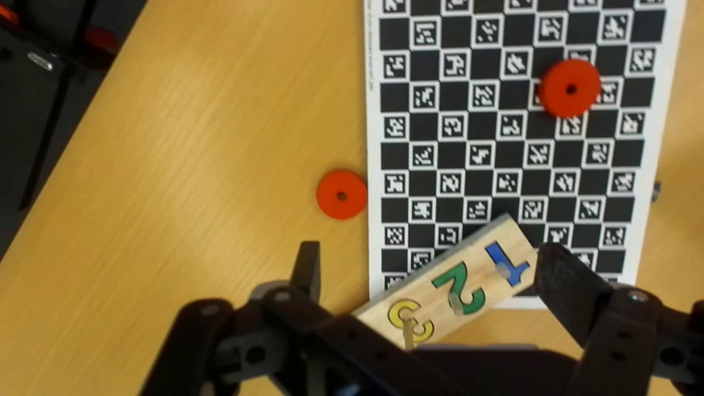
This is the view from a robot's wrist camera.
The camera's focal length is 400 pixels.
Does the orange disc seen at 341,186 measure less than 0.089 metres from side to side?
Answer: Yep.
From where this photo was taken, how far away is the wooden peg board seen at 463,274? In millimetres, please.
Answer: Around 294 millimetres.
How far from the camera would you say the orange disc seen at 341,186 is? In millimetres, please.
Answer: Around 291 millimetres.
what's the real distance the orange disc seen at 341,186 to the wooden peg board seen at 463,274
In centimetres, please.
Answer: Around 11.0 centimetres.
